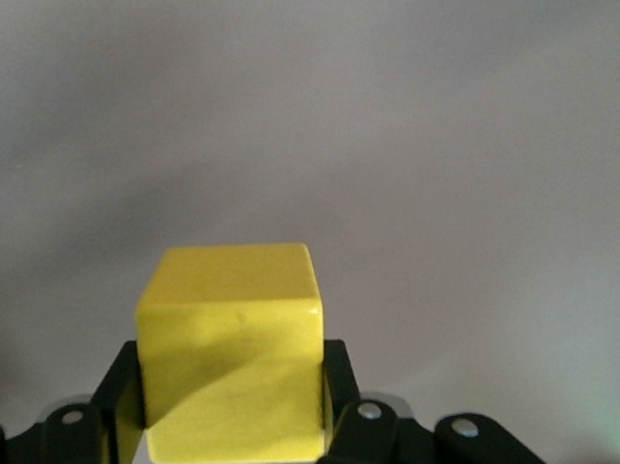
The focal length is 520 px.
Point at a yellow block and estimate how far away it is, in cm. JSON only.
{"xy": [230, 330], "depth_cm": 13.6}
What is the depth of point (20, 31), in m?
0.302
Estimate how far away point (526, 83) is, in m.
0.349
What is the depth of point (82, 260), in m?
0.372
